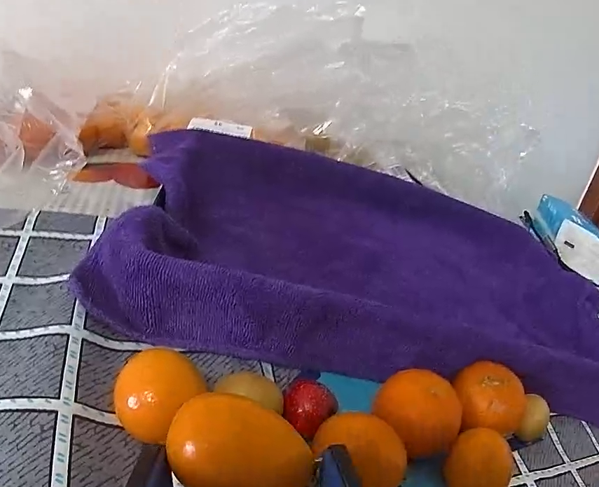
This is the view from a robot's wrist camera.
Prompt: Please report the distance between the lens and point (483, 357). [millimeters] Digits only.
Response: 194

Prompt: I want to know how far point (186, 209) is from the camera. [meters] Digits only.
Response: 0.230

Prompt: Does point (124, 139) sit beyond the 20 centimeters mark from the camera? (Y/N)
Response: Y

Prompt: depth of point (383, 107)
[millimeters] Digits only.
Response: 443

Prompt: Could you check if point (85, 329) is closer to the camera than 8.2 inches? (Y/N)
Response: Y

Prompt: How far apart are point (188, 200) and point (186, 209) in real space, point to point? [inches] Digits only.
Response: 0.5

